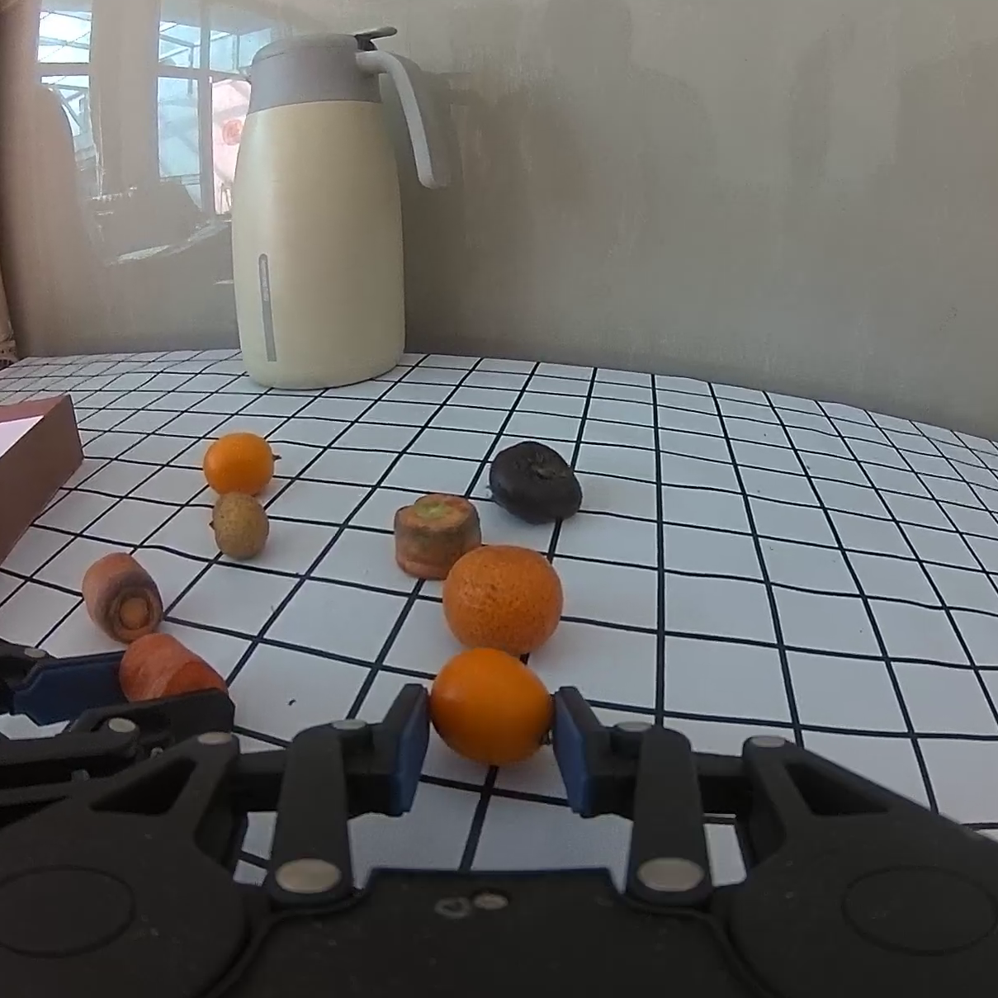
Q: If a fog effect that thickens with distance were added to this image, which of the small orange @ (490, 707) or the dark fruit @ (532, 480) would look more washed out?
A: the dark fruit
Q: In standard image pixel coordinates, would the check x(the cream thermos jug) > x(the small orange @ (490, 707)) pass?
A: no
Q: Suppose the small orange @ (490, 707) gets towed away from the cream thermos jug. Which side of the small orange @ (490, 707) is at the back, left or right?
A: left
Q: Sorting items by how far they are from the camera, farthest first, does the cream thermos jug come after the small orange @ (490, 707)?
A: no
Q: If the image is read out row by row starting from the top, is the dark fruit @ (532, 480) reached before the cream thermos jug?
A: no
